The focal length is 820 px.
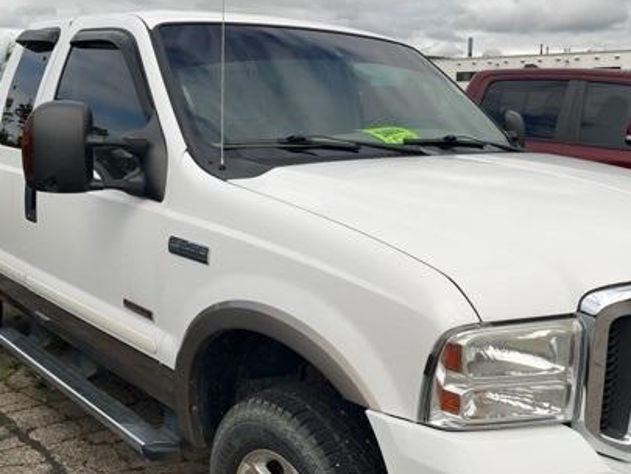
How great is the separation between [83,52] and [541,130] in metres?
3.93

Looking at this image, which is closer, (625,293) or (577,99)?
(625,293)

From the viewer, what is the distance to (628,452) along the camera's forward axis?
6.46 ft

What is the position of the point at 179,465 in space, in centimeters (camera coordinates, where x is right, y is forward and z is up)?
(-63, 380, -106)

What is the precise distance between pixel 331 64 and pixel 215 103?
0.67 metres

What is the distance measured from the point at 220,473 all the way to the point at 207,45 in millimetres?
1645

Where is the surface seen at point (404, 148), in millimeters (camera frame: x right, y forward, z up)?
(344, 3169, 340)

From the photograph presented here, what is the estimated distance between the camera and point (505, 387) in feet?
6.29

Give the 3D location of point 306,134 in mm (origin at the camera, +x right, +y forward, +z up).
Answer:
(-34, 3110, 383)

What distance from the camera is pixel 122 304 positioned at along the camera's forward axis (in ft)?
10.4

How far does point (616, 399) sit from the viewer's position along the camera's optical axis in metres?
1.98

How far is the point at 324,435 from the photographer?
222cm

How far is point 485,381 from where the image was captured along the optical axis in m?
1.91

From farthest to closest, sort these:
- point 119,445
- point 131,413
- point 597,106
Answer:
point 597,106, point 119,445, point 131,413

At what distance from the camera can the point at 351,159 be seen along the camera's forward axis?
2.95 m

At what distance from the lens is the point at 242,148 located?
9.54 ft

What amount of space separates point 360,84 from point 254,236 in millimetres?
1286

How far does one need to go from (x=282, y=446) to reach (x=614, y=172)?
1780mm

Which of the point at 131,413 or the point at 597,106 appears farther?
the point at 597,106

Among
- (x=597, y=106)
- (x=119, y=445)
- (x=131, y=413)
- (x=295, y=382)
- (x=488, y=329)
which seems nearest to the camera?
(x=488, y=329)

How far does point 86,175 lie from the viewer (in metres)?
2.74

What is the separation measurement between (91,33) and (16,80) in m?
0.98

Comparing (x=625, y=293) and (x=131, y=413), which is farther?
(x=131, y=413)
